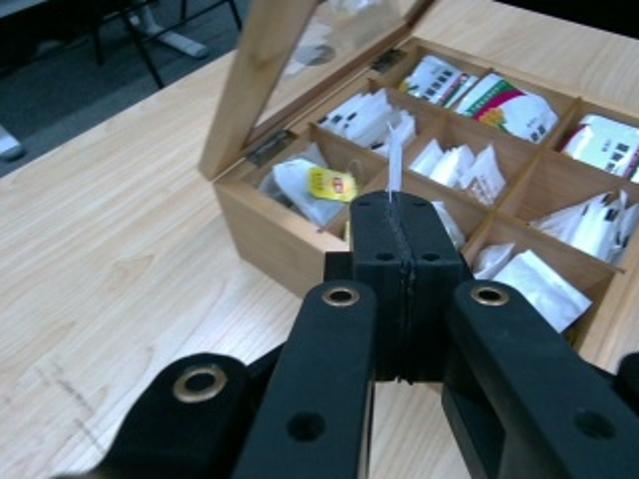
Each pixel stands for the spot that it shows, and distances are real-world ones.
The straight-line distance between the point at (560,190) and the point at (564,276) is 76 mm.
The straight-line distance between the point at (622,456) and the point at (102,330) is 312 mm.
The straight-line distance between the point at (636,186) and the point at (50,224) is 421 mm.
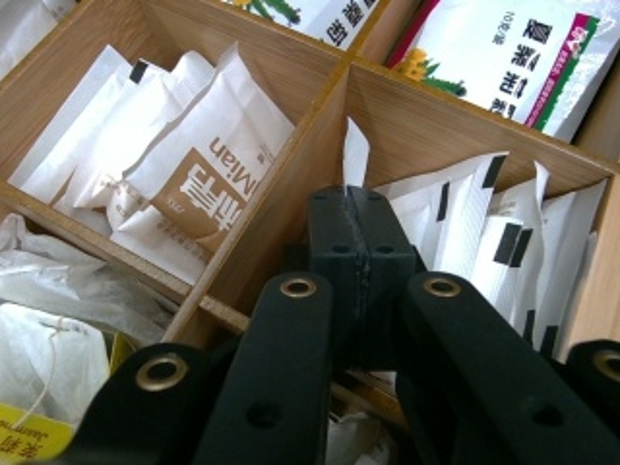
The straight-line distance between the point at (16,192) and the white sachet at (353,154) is 81 mm.
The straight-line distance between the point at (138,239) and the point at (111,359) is 30 mm.
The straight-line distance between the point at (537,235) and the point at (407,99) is 45 mm.
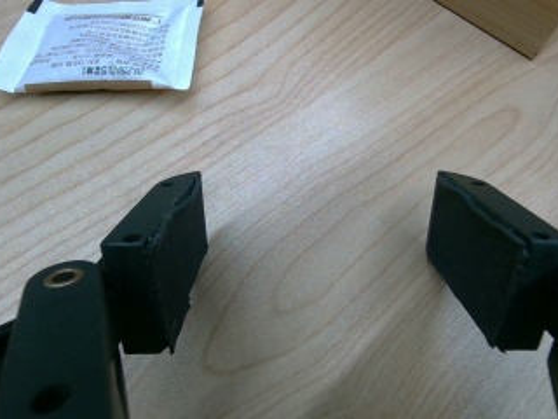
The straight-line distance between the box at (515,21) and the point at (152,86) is 127 mm.
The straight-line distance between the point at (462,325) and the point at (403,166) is 48 mm.
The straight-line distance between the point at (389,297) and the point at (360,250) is 15 mm.
